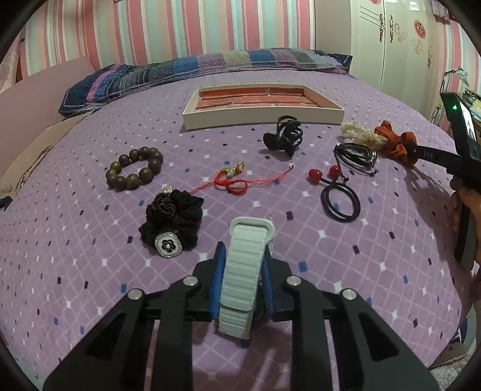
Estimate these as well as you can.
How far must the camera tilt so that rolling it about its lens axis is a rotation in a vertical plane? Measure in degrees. approx. 45°
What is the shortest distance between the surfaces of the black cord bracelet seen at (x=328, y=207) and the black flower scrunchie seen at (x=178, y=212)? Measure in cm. approx. 12 cm
